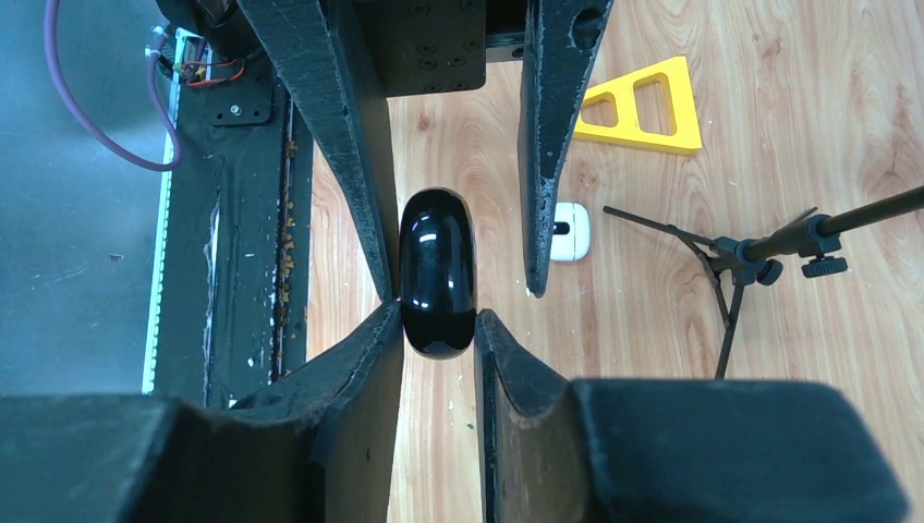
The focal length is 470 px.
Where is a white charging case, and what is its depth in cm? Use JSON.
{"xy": [572, 218], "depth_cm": 42.3}
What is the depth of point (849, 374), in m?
0.402
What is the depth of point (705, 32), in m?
0.468
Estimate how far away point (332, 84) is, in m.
0.116
